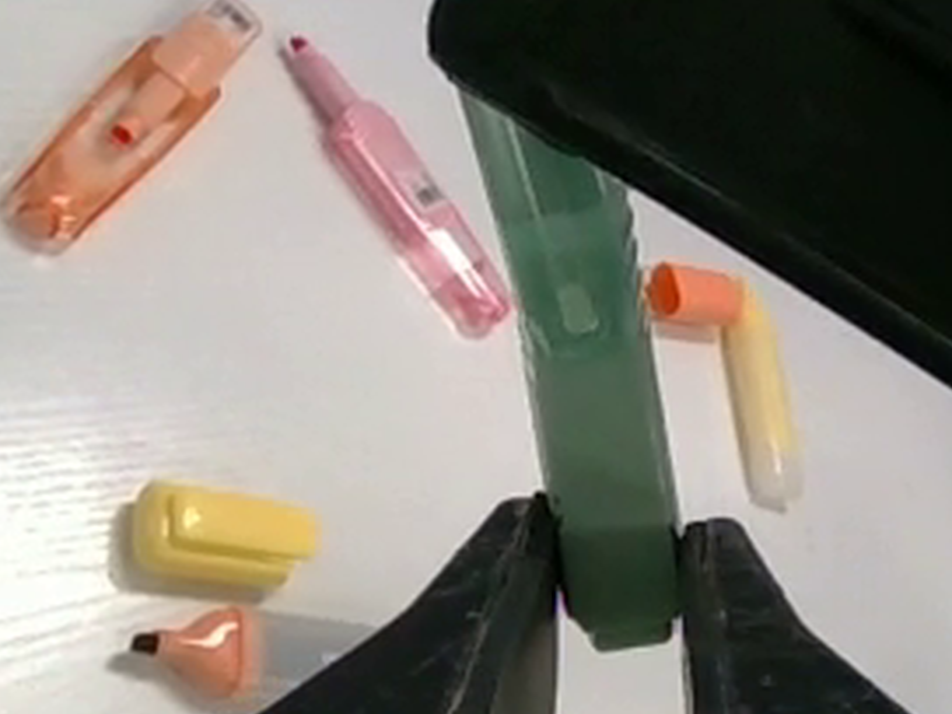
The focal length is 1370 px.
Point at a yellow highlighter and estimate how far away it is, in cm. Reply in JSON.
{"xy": [194, 533], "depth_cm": 33.7}
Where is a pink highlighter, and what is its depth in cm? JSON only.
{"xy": [365, 141], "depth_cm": 45.3}
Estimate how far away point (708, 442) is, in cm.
53.6
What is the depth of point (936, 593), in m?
0.609
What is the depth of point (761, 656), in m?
0.100
